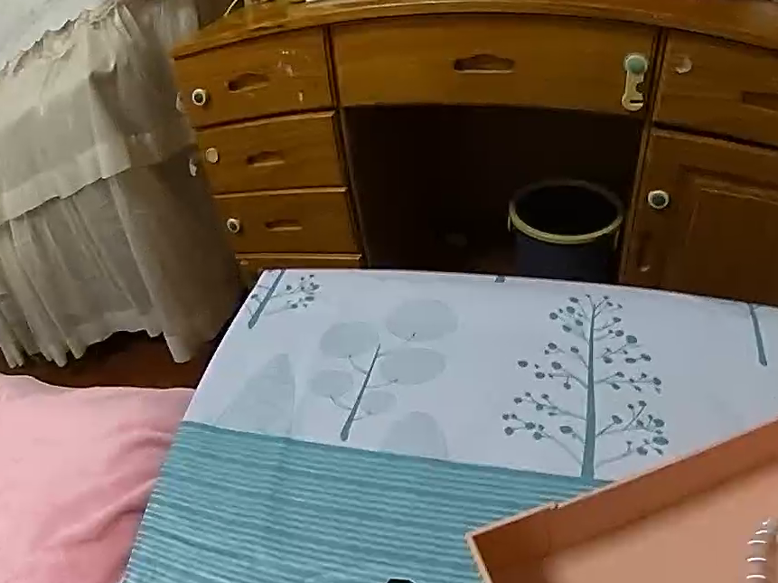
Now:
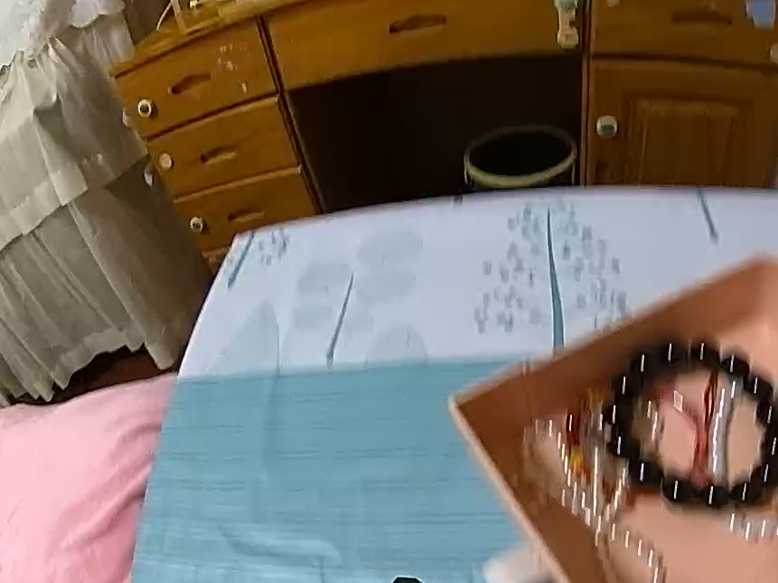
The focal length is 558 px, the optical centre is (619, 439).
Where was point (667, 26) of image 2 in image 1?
[733, 104]
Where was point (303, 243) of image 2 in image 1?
[332, 295]
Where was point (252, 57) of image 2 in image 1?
[313, 66]
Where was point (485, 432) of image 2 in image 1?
[499, 564]
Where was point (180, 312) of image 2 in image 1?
[204, 308]
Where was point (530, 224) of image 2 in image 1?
[573, 320]
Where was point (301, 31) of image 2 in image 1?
[365, 48]
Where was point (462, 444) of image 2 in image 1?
[474, 572]
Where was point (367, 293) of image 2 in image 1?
[392, 368]
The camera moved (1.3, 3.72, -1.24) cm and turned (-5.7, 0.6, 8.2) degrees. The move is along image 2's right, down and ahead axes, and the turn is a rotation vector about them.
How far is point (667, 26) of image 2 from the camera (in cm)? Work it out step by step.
Same point in image 1: (733, 104)
Lens distortion: too large to triangulate
Depth by eye: about 64.8 cm
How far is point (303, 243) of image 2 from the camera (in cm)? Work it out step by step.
Same point in image 1: (332, 295)
Lens distortion: too large to triangulate
Depth by eye: about 31.7 cm
